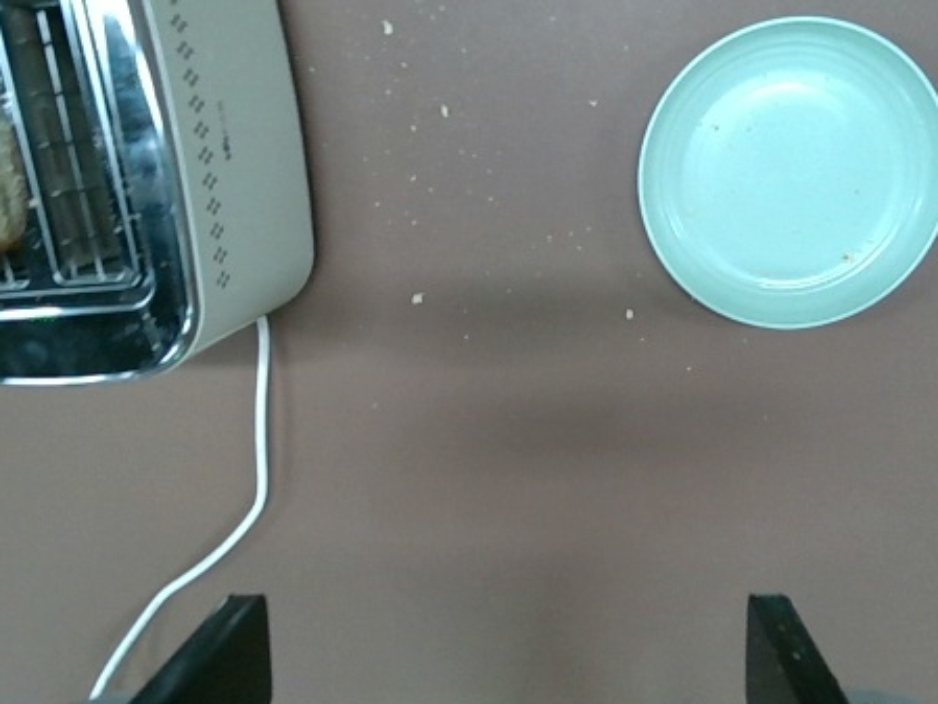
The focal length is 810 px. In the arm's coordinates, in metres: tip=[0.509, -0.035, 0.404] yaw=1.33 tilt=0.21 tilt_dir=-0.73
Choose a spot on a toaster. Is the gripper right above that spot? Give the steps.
Toaster: at (99, 151)
Spot straight below the gripper: (606, 234)
Error right in the image ≈ -0.235 m
Error up in the image ≈ 0.075 m
Image right, in the arm's axes = (cos(yaw), sin(yaw)) = (cos(1.33), sin(1.33)) = (0.238, 0.971)
Image up, in the arm's axes = (-sin(yaw), cos(yaw)) = (-0.971, 0.238)
Move = error right × image right + error up × image up = -0.235 × (0.238, 0.971) + 0.075 × (-0.971, 0.238) = (-0.129, -0.210) m
Goal = tip + move = (0.509, -0.035) + (-0.129, -0.210) = (0.380, -0.245) m
Length of the move = √((-0.129)² + (-0.210)²) = 0.246 m
Lined up (within 0.02 m)? 0.246 ≥ 0.02, so no
